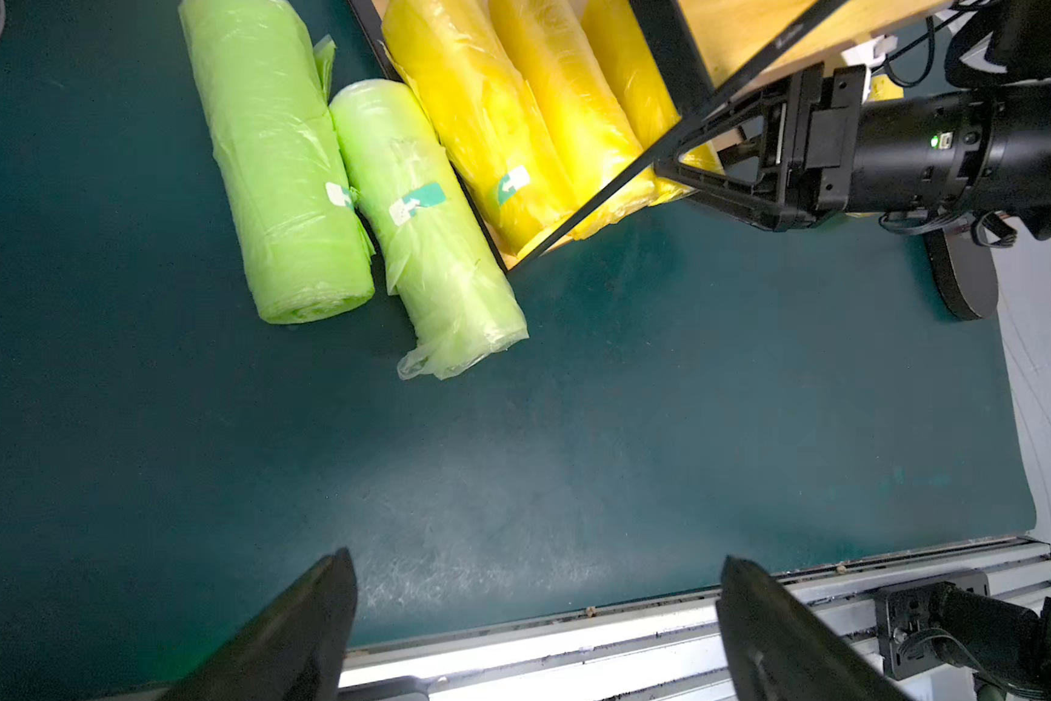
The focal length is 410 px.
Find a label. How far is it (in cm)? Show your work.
Location: (421, 198)
Edges: (391, 216), (441, 189)
Apparent span = √((441 - 391)² + (216 - 189)²) = 57 px
Physical span ≈ 2.8 cm
Depth = focal length × physical span / apparent span = 410 × 2.8 / 57 = 20.1 cm
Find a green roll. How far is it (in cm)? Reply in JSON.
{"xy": [304, 241], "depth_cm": 17.5}
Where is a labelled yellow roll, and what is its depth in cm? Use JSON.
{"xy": [474, 94], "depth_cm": 20.6}
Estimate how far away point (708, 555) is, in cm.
30.4
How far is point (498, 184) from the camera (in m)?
0.216
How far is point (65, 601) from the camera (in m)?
0.166
